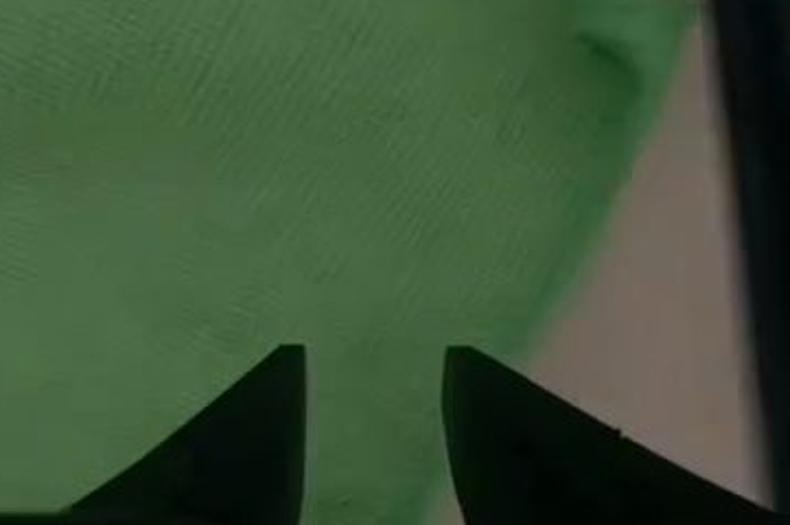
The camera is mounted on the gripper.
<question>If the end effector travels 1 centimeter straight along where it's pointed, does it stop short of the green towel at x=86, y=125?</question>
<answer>Yes.</answer>
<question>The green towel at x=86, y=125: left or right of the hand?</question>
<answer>Left.</answer>
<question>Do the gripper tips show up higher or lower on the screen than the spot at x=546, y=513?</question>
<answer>Higher.</answer>
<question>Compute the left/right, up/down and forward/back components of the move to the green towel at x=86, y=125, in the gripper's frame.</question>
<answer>Left by 5.2 cm, up by 3.6 cm and forward by 2.9 cm.</answer>
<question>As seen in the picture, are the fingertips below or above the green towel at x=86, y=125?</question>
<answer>Below.</answer>
